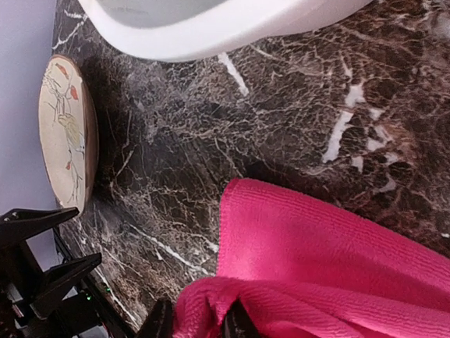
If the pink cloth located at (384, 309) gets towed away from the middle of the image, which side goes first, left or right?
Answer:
right
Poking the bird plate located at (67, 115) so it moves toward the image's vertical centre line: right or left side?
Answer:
left
